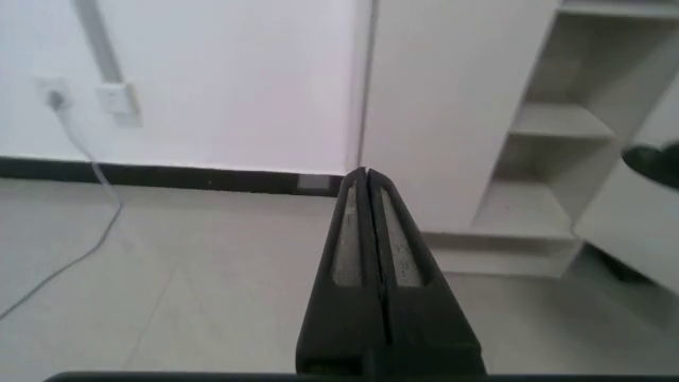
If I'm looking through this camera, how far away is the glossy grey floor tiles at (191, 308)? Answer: Close to 63.4 cm.
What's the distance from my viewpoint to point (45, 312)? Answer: 61.5 cm from the camera.
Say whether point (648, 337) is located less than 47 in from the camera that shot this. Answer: Yes
